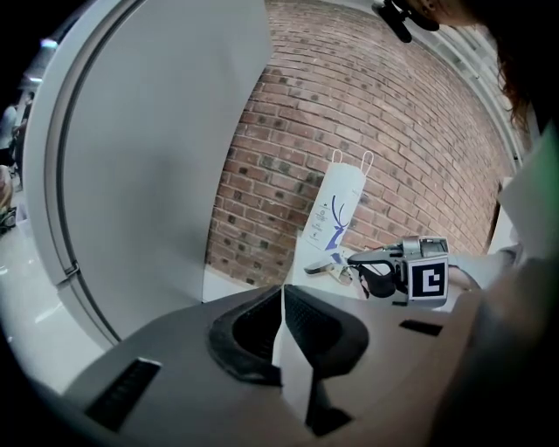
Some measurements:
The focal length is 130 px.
What's the range from the camera to point (322, 116)? I need it in m. Format: JSON
Answer: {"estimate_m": 0.447}
What's the range from the camera to point (335, 282)? I need it in m. Format: JSON
Answer: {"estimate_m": 0.250}
What's the range from the camera to point (353, 108)? I need it in m. Format: JSON
Answer: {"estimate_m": 0.418}
What's the range from the camera to point (310, 117)? I need it in m. Format: JSON
Answer: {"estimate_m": 0.455}
What's the range from the camera to point (330, 185)? I need it in m. Format: JSON
Answer: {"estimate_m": 0.388}
What's the range from the camera to point (274, 225)? I need it in m. Format: JSON
Answer: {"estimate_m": 0.574}
